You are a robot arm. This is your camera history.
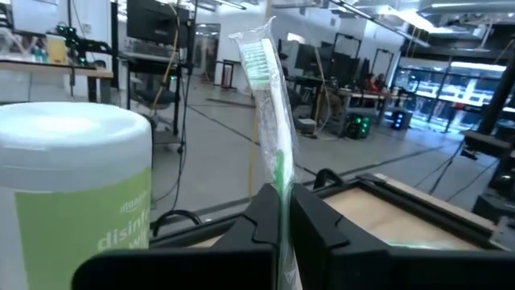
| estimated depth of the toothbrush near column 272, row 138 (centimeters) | 11 |
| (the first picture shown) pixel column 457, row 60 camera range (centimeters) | 507 |
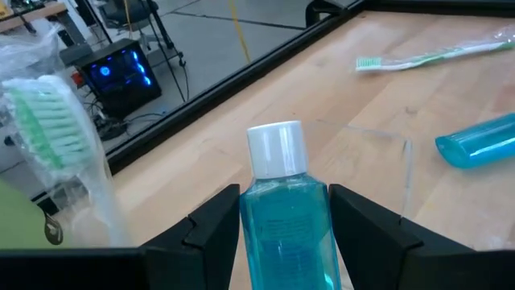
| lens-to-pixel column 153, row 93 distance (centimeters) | 232 |
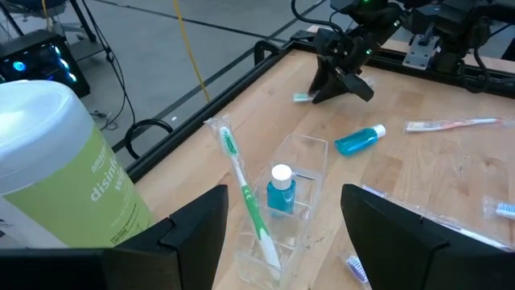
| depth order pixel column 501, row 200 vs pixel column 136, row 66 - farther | pixel column 136, row 66 |
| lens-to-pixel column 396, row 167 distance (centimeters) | 41 |
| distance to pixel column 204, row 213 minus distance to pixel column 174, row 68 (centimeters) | -236 |
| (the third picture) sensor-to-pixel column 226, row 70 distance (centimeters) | 236 |
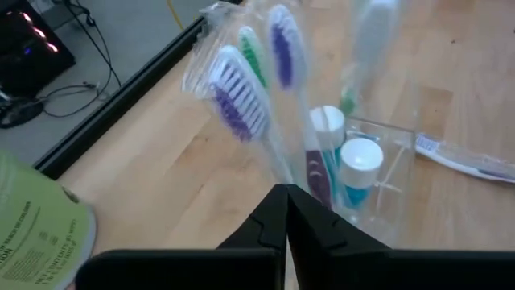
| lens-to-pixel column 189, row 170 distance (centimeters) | 27 |
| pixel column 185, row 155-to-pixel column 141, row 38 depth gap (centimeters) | 183 |
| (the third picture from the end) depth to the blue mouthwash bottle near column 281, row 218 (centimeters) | 9 |
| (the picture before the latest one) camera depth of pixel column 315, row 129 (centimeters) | 48 |
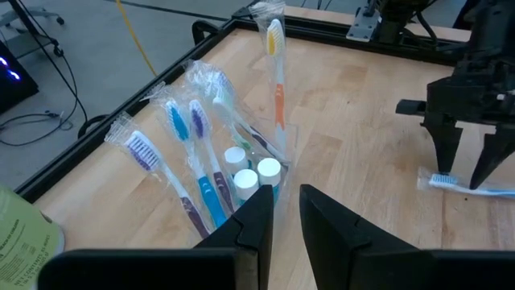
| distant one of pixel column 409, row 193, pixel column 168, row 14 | pixel column 168, row 14 |
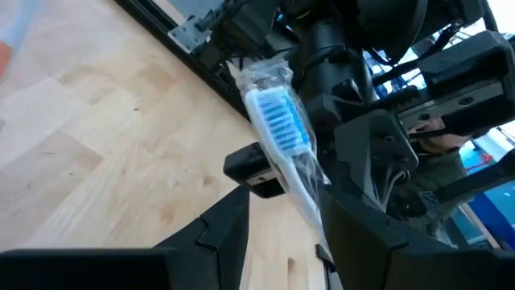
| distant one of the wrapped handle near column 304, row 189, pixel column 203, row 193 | pixel column 203, row 193 |
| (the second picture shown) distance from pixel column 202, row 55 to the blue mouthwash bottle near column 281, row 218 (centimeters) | 294 |
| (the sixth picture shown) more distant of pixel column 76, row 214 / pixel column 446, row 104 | pixel column 76, row 214 |
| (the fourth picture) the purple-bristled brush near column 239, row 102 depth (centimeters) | 10 |
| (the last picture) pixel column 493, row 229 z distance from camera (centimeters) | 163 |
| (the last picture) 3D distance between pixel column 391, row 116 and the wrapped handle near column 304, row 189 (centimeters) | 6 |
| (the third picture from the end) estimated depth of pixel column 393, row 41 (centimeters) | 34 |
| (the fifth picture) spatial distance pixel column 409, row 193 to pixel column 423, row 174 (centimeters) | 4 |
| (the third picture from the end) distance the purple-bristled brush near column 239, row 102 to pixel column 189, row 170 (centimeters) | 18 |
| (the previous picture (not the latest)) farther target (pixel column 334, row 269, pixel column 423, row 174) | pixel column 423, row 174 |
